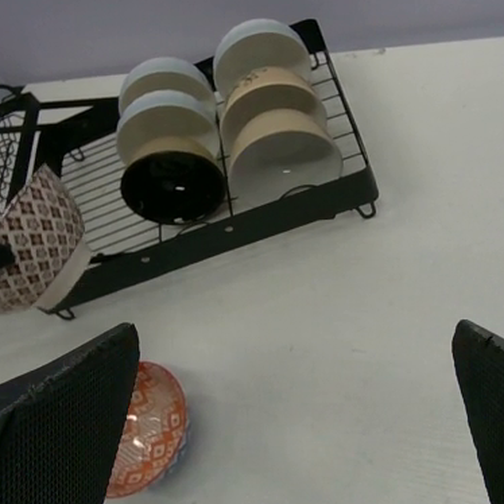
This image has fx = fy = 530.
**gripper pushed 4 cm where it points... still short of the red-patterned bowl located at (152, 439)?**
yes

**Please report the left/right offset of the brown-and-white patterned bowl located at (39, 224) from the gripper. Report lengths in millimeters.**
left by 161 mm

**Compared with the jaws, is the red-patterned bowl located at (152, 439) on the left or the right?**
left

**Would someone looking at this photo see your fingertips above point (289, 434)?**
yes

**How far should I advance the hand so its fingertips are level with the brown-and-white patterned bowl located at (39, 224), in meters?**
0.145 m

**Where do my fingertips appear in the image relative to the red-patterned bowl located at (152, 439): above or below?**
above

